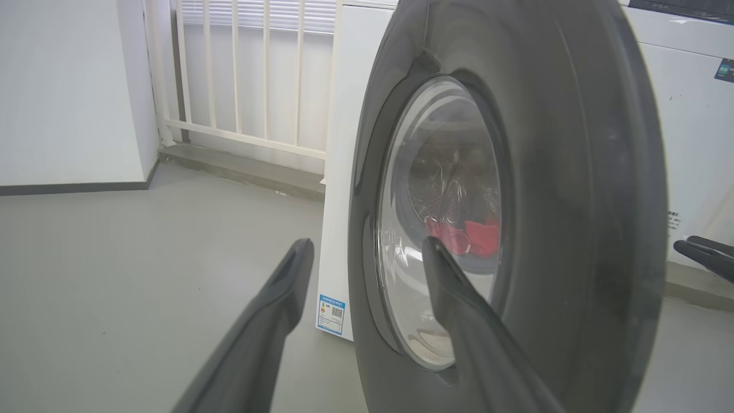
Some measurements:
Does the white wall at [63, 85] sit beyond the 110 inches mark from the camera?
A. No B. Yes
Answer:
A.
Please tell me the depth of the white railing at [236, 75] as seen from the camera.
A. 49 inches B. 169 inches C. 112 inches D. 75 inches
Answer:
A.
By what amount is pixel [273, 122] deeper than pixel [358, 101]?
A. 33 inches B. 20 inches C. 13 inches
Answer:
A.
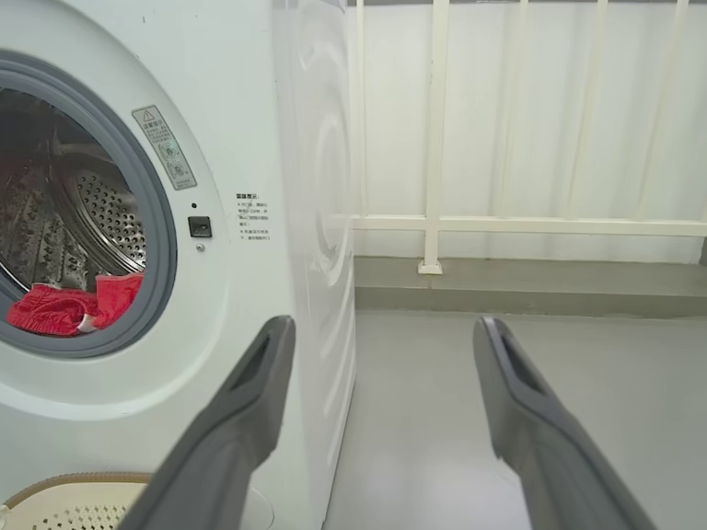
Does pixel [229, 259] sit beyond the 40 inches mark from the camera?
A. No B. Yes
Answer:
A.
Please tell me the depth of the white railing at [609, 224] as seen from the camera.
A. 90 inches B. 25 inches C. 13 inches D. 48 inches
Answer:
D.
By what amount is pixel [571, 177] deeper than pixel [110, 403]?
A. 12 inches B. 17 inches C. 25 inches
Answer:
C.
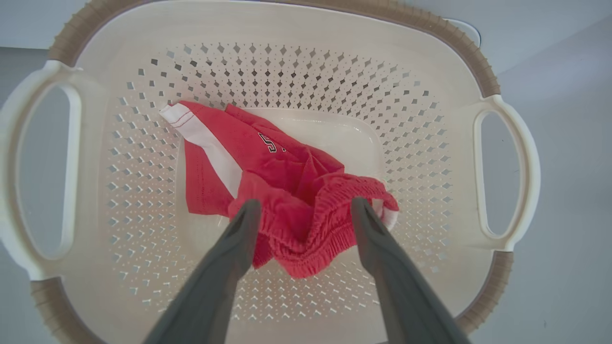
Does pixel [396, 150] sit beyond the 14 inches mark from the camera?
A. Yes B. No
Answer:
B.
Please tell me the depth of pixel [377, 124] as seen from the camera.
A. 20 inches B. 9 inches C. 4 inches
Answer:
B.
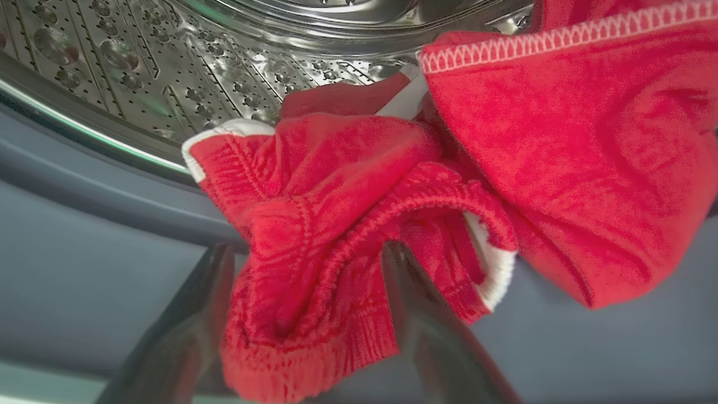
Does pixel [548, 379] sit beyond the 3.9 inches mark from the camera?
A. No B. Yes
Answer:
B.
Please tell me the depth of pixel [152, 252] as seen from the camera.
A. 4 inches B. 6 inches C. 3 inches
Answer:
B.
